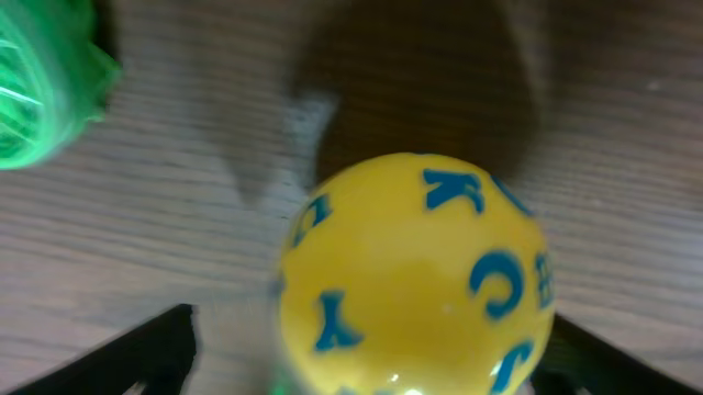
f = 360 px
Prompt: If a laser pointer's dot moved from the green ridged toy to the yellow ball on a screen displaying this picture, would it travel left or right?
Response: Right

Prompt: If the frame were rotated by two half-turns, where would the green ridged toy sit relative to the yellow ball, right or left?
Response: Left

